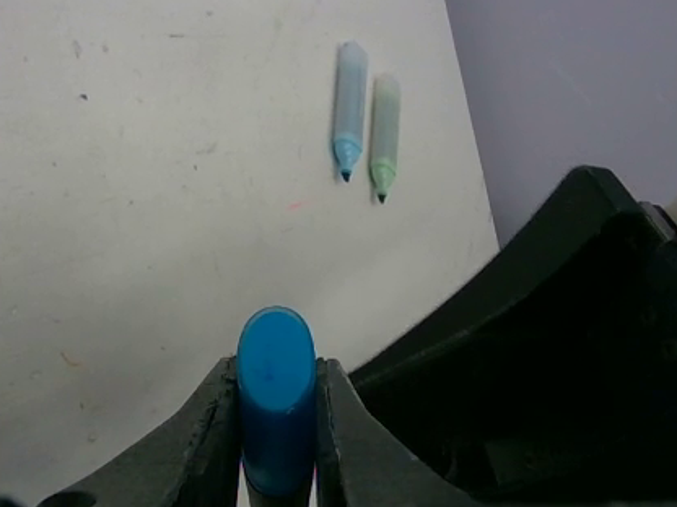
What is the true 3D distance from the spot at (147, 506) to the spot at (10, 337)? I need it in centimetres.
18.5 centimeters

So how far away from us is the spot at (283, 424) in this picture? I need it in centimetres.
11.9 centimeters

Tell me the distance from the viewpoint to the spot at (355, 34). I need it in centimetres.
46.9 centimeters

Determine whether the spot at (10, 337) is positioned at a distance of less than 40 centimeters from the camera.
Yes

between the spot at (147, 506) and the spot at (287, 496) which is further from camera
The spot at (287, 496)

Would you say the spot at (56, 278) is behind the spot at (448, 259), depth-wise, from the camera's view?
No

